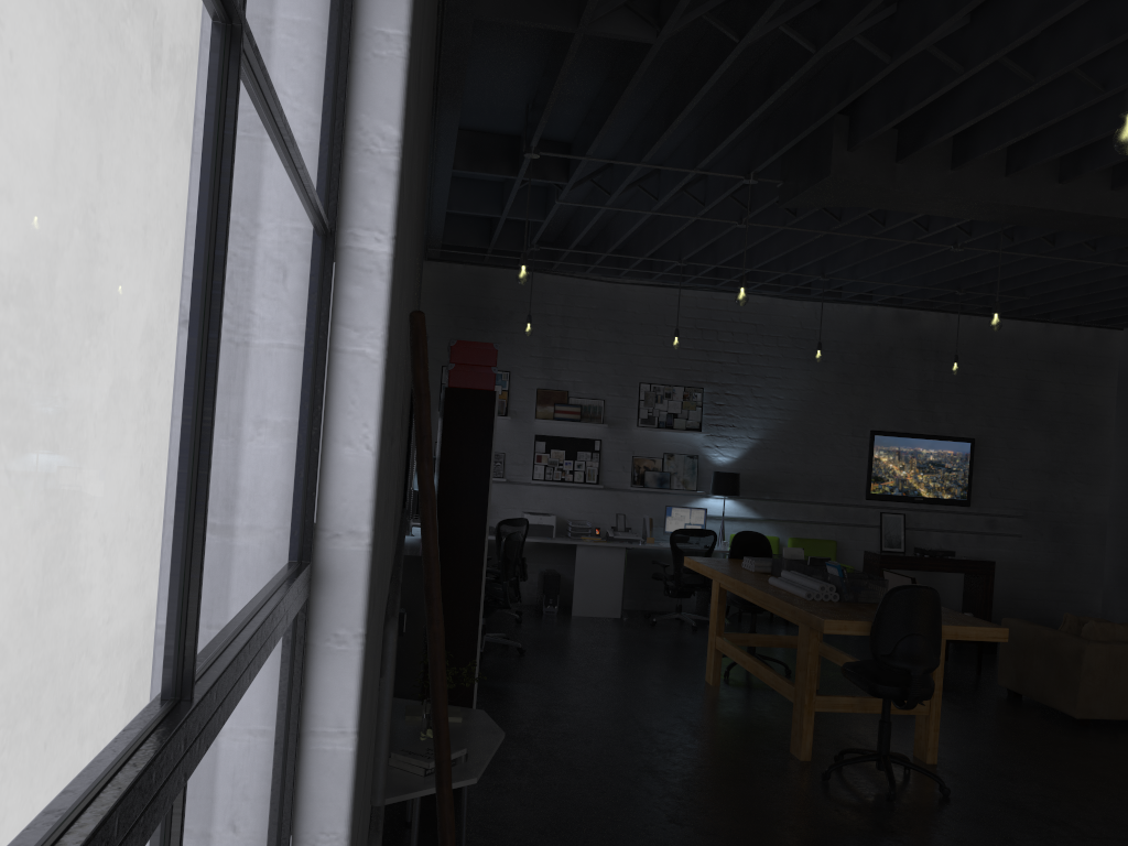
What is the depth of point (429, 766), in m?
3.711
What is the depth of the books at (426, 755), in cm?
371.6
